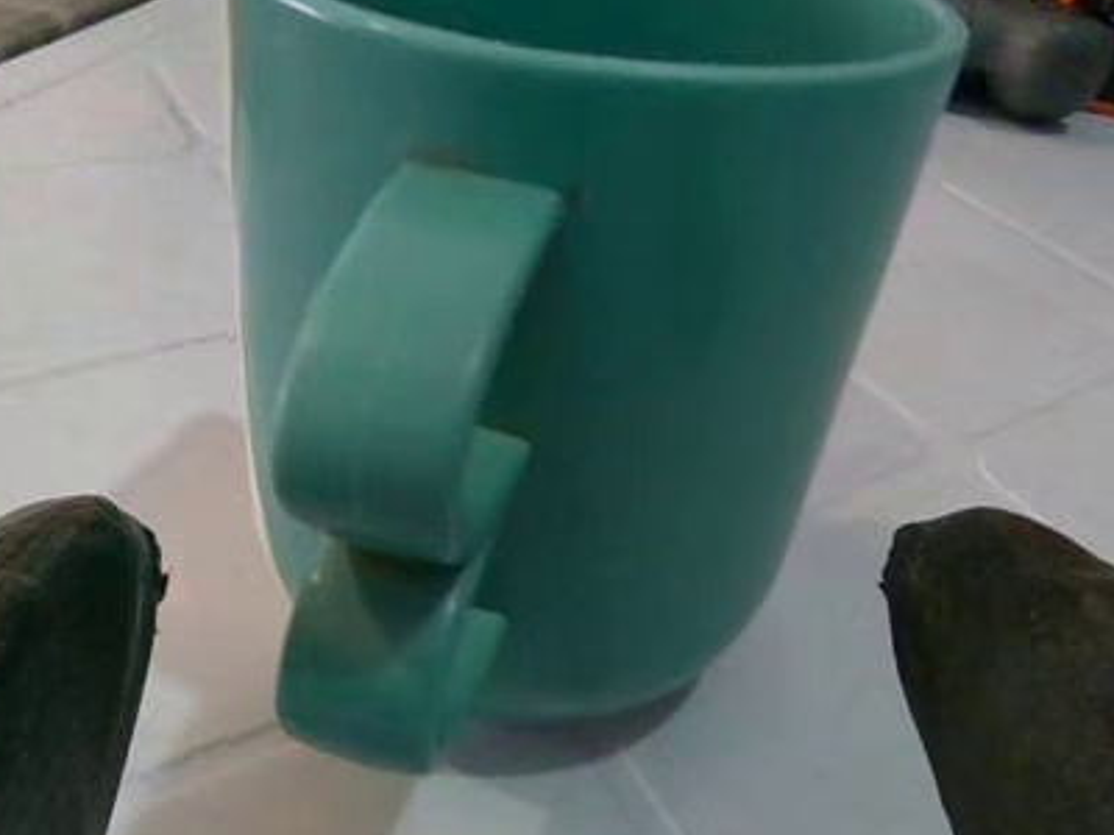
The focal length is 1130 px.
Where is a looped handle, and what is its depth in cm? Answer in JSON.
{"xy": [413, 368], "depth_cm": 8.6}
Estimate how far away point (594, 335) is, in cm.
10.3
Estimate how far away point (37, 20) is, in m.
0.41
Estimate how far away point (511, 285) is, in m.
0.09
